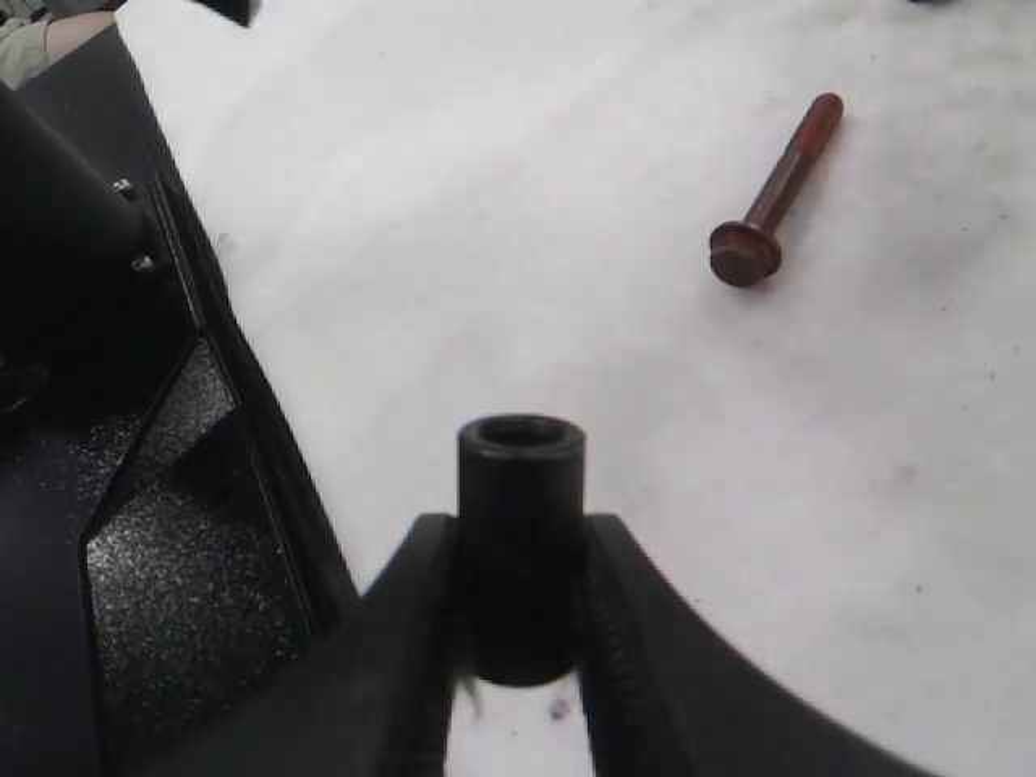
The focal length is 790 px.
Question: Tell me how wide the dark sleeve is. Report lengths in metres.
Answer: The dark sleeve: about 0.017 meters.

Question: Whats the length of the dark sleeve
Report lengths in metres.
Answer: It comes to about 0.036 meters.

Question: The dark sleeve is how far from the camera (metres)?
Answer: Depth: 0.102 meters.

